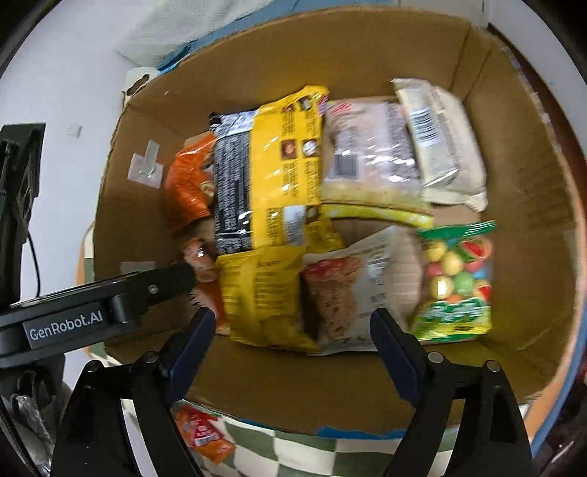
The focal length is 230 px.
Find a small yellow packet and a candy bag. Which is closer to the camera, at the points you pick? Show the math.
Small yellow packet: pixel (259, 282), depth ≈ 15.4 cm
Candy bag: pixel (455, 312), depth ≈ 12.4 cm
Comparison: 12.4 < 15.4
Closer: candy bag
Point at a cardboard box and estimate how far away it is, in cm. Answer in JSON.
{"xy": [184, 95], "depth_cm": 16.8}
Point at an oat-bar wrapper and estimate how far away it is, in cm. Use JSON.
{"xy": [347, 282], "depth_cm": 14.6}
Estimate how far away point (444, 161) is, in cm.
12.0
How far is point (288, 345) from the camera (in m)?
0.160
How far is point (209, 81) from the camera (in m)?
0.156
